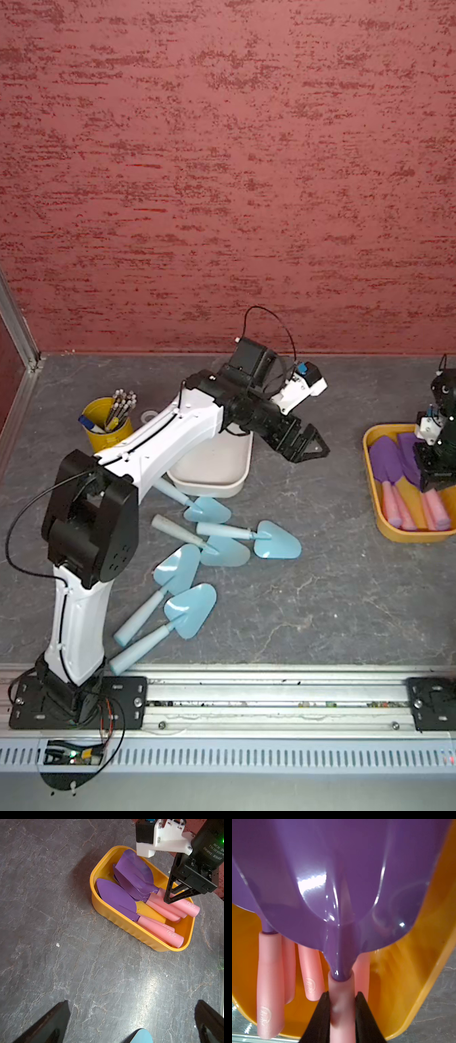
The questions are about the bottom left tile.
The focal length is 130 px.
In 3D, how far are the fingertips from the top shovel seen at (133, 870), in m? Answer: approx. 0.257 m
